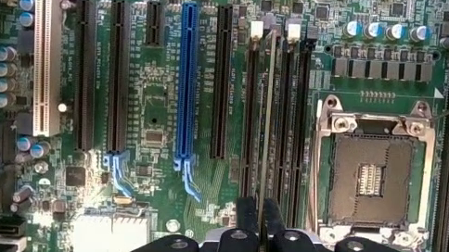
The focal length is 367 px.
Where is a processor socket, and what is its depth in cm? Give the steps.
Location: (372, 175)
Edges: (310, 169), (432, 176)
Apparent size = sqrt((432 - 310)^2 + (176 - 169)^2) = 122 px
True size ≈ 7.7 cm
Depth = focal length * true size / apparent size = 367 * 7.7 / 122 = 23.2 cm
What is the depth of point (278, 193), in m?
0.224
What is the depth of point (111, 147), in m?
0.210
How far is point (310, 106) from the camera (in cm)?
22.2
